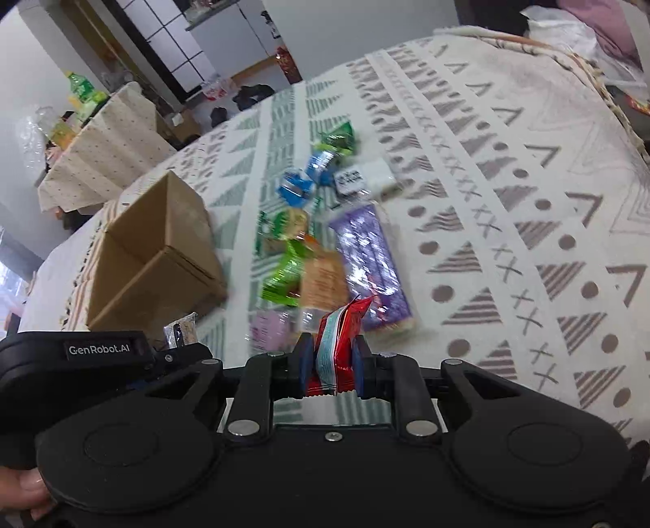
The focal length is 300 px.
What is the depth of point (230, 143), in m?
0.561
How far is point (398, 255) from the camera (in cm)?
26.2
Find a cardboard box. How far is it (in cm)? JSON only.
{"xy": [159, 268], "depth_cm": 24.5}
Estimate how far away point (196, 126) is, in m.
1.837
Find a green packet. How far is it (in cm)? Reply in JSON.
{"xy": [280, 288], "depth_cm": 26.6}
